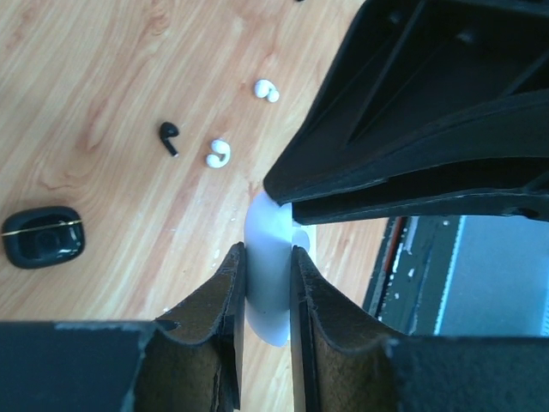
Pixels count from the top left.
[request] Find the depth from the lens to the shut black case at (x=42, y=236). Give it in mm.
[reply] ~268 mm
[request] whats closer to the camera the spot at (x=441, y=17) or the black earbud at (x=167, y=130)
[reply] the spot at (x=441, y=17)
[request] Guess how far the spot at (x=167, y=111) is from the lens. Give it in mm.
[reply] ~348 mm
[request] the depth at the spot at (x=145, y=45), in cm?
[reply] ~34.0 cm
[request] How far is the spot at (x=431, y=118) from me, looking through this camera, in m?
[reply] ~0.103 m
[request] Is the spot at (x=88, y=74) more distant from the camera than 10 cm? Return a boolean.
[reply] true
